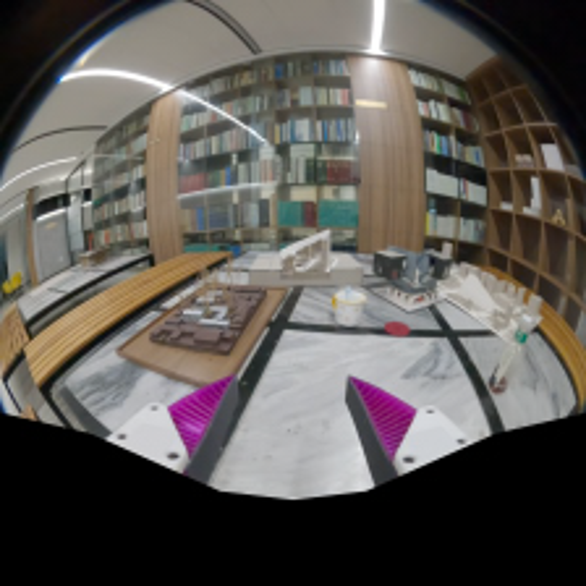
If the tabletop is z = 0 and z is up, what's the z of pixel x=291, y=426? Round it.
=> 0 inches
